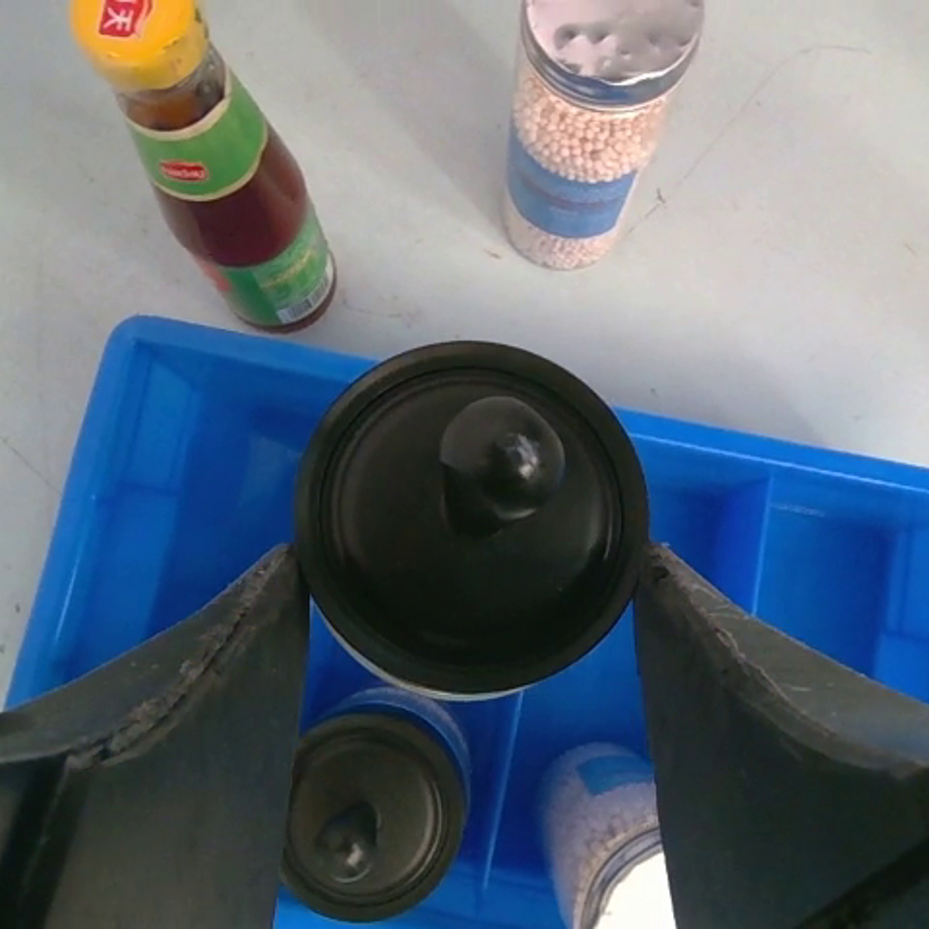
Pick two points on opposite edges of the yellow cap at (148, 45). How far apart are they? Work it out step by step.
Actual size ≈ 3.0 cm
Edges: (82, 45), (206, 45)
Apparent size = 206 - 82 = 124 px
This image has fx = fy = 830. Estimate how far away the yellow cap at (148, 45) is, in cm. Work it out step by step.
Distance from the camera = focal length · actual size / apparent size = 830 · 3.0 / 124 = 20.1 cm
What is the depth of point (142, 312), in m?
0.393
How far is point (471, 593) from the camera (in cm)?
13.2
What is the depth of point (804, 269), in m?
0.406
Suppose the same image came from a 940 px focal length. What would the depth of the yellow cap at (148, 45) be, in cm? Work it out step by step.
Distance from the camera = focal length · actual size / apparent size = 940 · 3.0 / 124 = 22.7 cm
